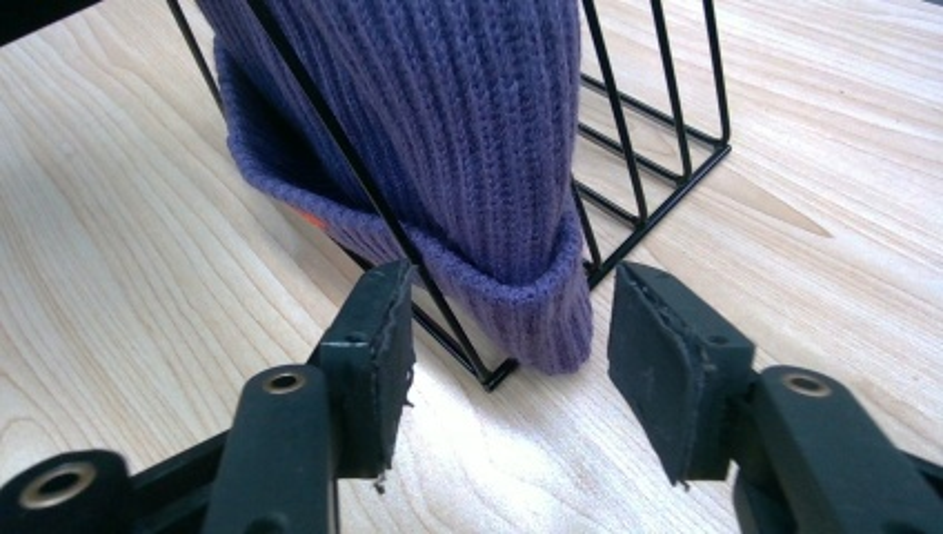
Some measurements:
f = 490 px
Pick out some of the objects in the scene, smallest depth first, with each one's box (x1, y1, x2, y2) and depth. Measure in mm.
- purple knitted beanie: [200, 0, 592, 374], 98 mm
- black wire rack: [167, 0, 732, 392], 227 mm

